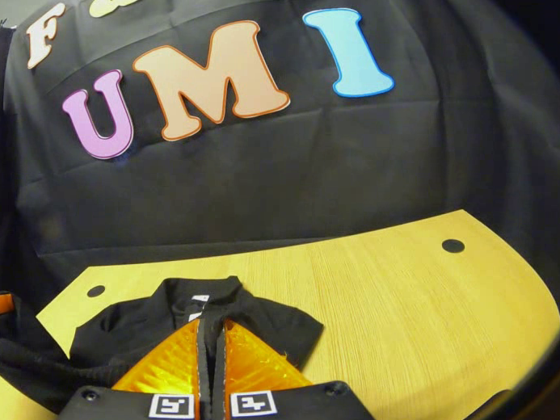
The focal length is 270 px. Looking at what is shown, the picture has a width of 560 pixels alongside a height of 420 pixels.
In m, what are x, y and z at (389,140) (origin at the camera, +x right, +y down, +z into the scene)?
(0.294, -0.202, 0.631)

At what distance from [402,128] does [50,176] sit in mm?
1158

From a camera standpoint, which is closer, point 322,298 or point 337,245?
point 322,298

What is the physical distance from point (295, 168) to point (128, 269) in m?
0.53

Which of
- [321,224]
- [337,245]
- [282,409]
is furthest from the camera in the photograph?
[321,224]

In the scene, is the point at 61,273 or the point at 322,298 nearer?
the point at 322,298

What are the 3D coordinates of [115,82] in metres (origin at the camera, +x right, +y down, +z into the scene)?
(-0.449, -0.455, 0.603)

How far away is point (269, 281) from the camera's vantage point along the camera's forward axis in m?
0.49

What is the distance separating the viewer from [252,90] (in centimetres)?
62.1

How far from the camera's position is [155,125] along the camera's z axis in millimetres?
658

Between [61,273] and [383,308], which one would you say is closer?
[383,308]

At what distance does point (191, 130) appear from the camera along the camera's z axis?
26.10 inches

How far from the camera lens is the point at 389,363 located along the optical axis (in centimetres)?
26.7

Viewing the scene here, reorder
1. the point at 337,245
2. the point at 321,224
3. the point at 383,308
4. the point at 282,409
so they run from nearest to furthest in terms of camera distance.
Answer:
the point at 282,409 < the point at 383,308 < the point at 337,245 < the point at 321,224

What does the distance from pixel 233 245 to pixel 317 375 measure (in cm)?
54.0

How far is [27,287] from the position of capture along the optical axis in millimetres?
676

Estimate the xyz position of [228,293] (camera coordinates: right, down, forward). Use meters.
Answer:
(-0.086, 0.166, 0.442)

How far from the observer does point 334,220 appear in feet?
2.35

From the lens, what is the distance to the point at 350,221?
2.334ft

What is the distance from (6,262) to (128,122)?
81.0cm

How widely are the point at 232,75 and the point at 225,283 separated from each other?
0.57 meters

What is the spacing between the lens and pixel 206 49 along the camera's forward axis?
1.898ft

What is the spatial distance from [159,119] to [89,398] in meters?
0.76
